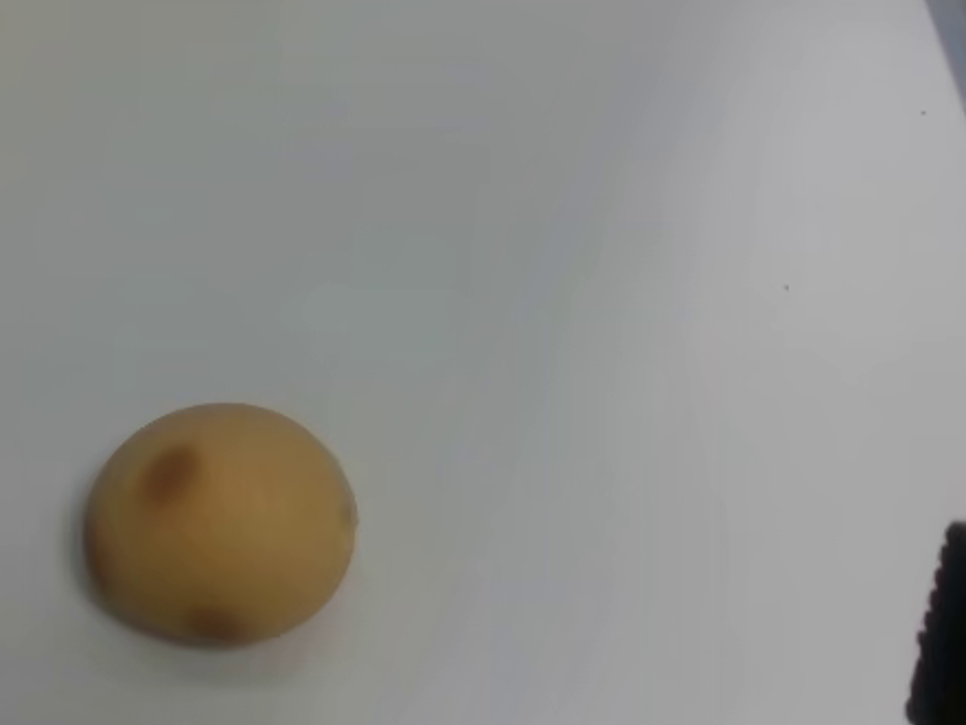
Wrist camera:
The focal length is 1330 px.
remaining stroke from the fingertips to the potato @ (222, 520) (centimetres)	19.9
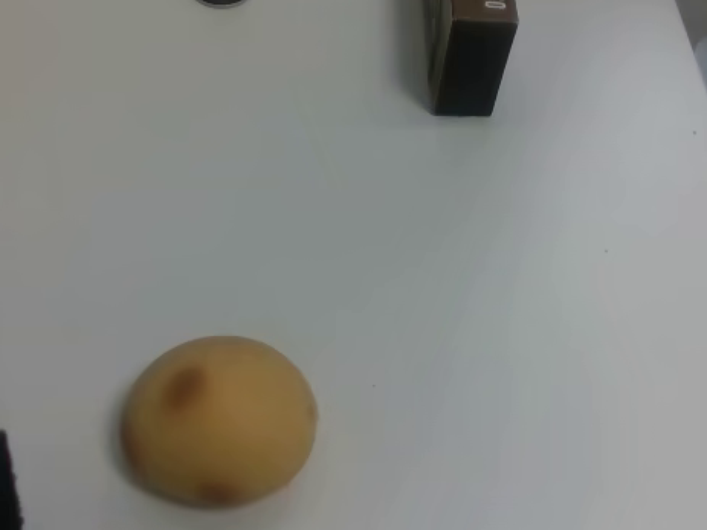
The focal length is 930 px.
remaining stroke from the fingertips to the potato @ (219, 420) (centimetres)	19.5
